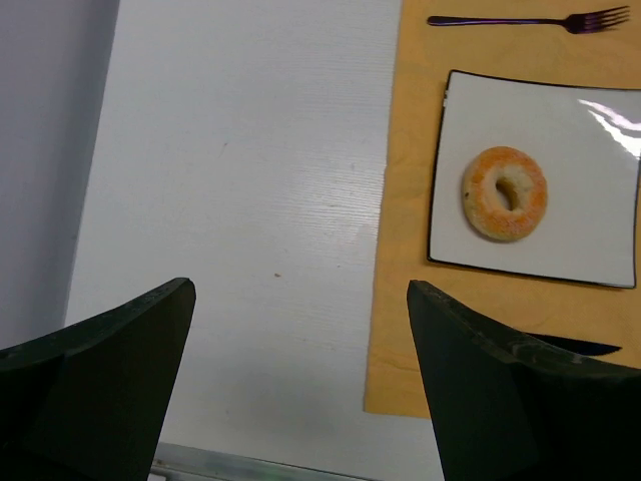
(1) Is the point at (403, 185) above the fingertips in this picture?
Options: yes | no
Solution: yes
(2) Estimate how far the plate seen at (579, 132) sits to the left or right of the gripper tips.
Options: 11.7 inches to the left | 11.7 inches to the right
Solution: 11.7 inches to the right
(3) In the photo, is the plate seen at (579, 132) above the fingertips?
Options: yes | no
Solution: yes
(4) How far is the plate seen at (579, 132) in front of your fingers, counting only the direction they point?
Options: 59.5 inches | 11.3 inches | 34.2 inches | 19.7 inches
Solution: 11.3 inches
